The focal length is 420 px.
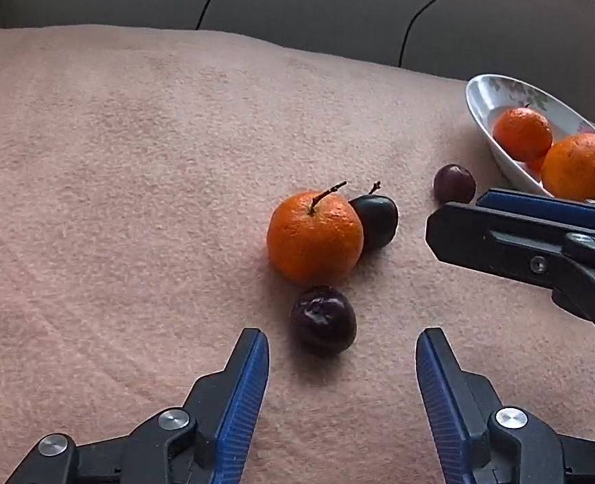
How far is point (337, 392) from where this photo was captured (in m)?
0.14

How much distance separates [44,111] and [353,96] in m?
0.20

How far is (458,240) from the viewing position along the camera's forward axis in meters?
0.12

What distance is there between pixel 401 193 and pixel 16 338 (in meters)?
0.19

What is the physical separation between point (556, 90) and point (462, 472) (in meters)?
0.67

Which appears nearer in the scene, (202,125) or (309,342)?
(309,342)

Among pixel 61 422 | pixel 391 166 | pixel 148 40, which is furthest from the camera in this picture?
pixel 148 40

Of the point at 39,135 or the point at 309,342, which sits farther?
the point at 39,135

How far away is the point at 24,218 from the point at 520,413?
0.601 ft

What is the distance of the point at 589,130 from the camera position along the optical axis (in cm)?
29.8

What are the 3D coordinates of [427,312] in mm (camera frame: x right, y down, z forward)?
(55, 30, 171)

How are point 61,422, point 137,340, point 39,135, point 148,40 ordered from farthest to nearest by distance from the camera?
point 148,40 → point 39,135 → point 137,340 → point 61,422

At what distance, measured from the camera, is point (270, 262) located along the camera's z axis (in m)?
0.16

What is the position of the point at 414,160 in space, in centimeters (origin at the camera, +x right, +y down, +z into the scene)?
(7.0, -4.9, 24.2)

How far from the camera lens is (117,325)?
0.13m

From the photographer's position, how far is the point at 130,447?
0.07 metres

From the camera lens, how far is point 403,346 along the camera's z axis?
15.7 centimetres

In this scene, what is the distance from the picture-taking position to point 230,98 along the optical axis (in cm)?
23.4

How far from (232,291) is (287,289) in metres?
0.02

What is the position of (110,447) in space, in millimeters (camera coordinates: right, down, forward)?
(-40, 43, 74)

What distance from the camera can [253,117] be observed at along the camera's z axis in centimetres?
22.8

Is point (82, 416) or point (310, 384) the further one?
point (310, 384)

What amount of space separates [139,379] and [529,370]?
0.511 feet
